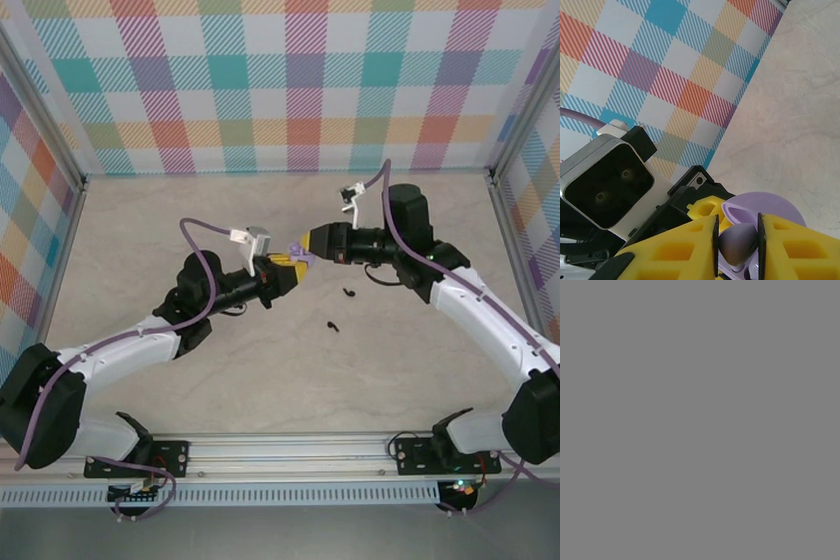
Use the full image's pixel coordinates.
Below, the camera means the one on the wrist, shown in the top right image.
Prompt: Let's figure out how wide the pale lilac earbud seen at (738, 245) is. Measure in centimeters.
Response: 1.6 cm, roughly.

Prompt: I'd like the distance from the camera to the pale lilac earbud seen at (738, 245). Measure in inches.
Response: It's about 3.3 in away.

